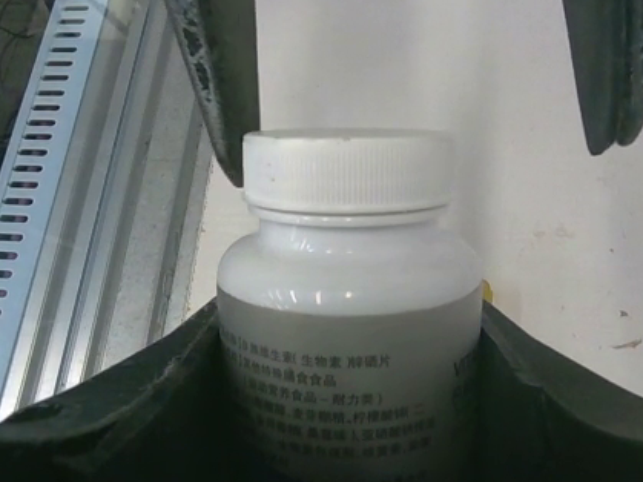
- Now determine: the surface at [464, 395] or the surface at [292, 34], which is farther from the camera?
= surface at [292, 34]
- Between the surface at [181, 316] and the surface at [296, 346], which is further from where the shot was taken?
= surface at [181, 316]
- Does the surface at [290, 336] lie beyond 60 mm of the camera? Return a boolean.
= True
- What's the distance to the surface at [474, 168] from the camera position in mm?
= 339
- quick q: the surface at [597, 138] under 51 mm from the cam? Return a boolean.
= False
- Estimate the real-world distance between the surface at [464, 395] and the surface at [181, 316]. (Unit: mm)
= 240
